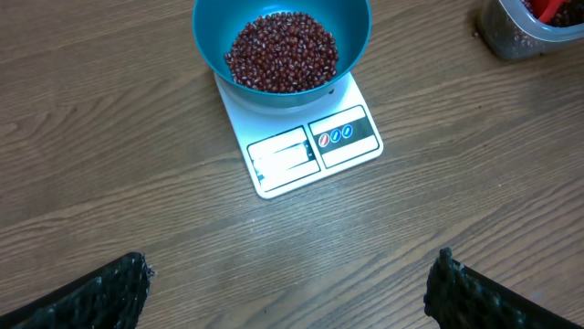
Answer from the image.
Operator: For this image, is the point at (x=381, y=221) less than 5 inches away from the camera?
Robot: no
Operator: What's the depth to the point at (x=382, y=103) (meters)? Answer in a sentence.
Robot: The camera is separated from the point at (x=382, y=103) by 0.366 meters.
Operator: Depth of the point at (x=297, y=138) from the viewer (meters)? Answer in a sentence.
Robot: Looking through the camera, the point at (x=297, y=138) is about 0.330 meters away.
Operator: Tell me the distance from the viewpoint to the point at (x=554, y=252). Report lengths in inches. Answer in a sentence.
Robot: Looking through the camera, the point at (x=554, y=252) is about 12.7 inches away.
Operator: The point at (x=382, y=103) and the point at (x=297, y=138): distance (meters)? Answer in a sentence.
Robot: The direct distance between the point at (x=382, y=103) and the point at (x=297, y=138) works out to 0.121 meters.
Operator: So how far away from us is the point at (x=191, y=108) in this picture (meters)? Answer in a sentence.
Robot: In camera coordinates, the point at (x=191, y=108) has a depth of 0.359 meters.
